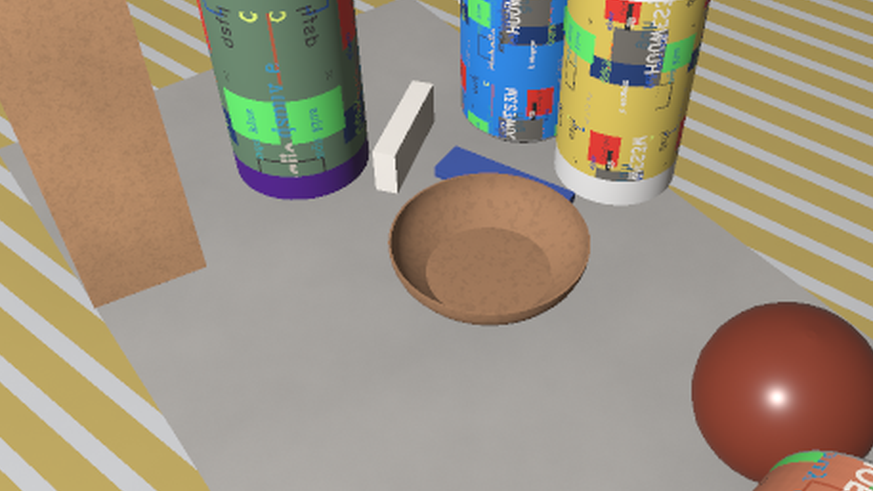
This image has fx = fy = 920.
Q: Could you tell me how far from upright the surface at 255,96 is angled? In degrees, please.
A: About 0 deg.
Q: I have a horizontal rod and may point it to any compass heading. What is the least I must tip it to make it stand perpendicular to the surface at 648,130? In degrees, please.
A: About 0 deg.
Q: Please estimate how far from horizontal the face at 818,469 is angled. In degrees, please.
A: About 39 deg.
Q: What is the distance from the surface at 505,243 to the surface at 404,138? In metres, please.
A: About 0.08 meters.
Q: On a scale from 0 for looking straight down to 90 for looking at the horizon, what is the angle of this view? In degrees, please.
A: About 45 deg.
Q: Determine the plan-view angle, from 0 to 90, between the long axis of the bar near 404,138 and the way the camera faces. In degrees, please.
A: About 19 deg.
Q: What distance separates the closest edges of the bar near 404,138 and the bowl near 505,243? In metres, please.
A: About 0.03 meters.
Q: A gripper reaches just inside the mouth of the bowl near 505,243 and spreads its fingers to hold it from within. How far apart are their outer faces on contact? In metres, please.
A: About 0.08 meters.
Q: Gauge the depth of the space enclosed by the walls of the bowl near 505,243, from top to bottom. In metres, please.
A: About 0.02 meters.
